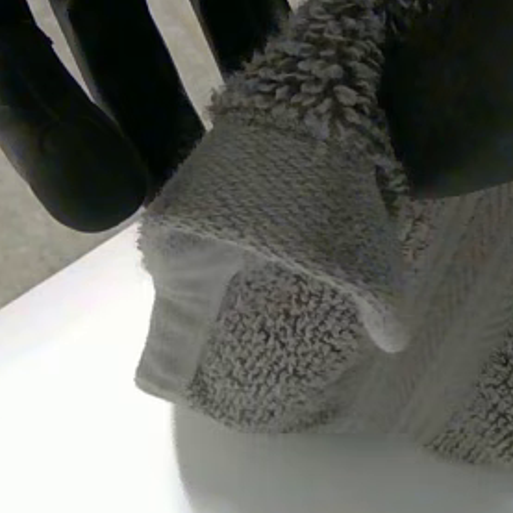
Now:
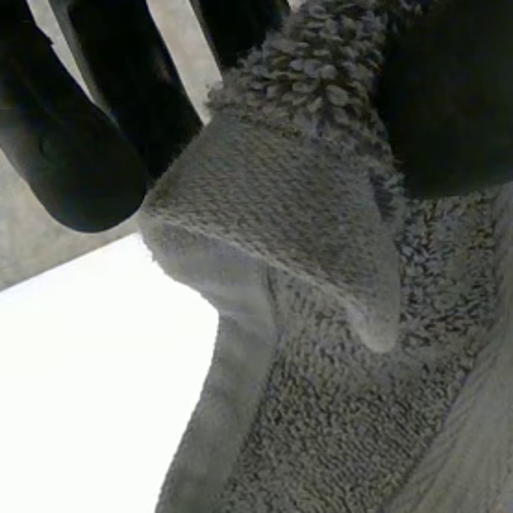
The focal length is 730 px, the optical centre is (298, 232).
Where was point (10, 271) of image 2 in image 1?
[53, 258]
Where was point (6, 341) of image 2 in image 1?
[63, 322]
